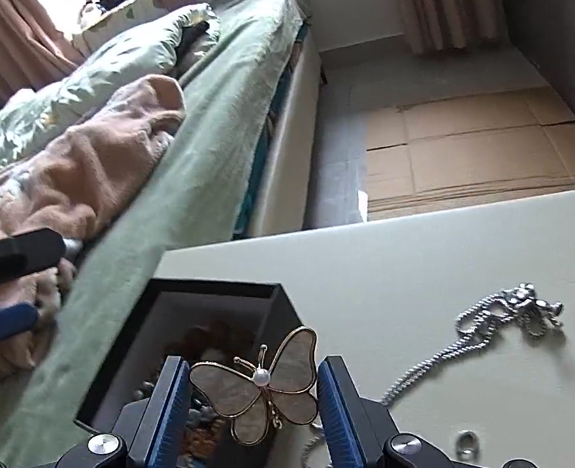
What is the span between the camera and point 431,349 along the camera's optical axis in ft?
0.726

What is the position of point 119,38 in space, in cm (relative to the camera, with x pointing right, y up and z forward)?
(-44.1, 54.2, 93.5)

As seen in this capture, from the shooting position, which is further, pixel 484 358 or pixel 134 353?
pixel 134 353

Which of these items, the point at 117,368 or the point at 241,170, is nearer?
the point at 117,368

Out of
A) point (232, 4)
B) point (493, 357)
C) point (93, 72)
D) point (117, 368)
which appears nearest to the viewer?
point (493, 357)

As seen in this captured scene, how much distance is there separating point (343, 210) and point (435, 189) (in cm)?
24.0

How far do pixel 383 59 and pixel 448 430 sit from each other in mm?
1664

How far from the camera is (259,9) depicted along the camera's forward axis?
1088 millimetres

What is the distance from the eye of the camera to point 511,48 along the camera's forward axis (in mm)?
1317

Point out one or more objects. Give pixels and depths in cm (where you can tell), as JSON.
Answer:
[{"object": "silver chain necklace", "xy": [500, 317]}, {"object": "small silver ring", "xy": [468, 442]}, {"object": "pearl-and-gold butterfly brooch", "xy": [260, 384], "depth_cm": 12.3}, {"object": "box", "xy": [278, 304], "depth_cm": 21.7}]

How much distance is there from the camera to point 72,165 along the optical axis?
0.488 metres

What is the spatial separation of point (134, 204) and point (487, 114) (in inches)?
41.59

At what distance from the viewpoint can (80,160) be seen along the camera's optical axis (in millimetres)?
489

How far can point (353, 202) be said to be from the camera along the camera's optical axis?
101.9cm

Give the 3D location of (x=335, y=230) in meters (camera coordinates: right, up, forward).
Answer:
(0.038, 0.003, 0.321)

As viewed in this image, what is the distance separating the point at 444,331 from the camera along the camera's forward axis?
0.226 m

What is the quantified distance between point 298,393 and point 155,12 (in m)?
1.833

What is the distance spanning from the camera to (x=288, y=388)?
0.390ft
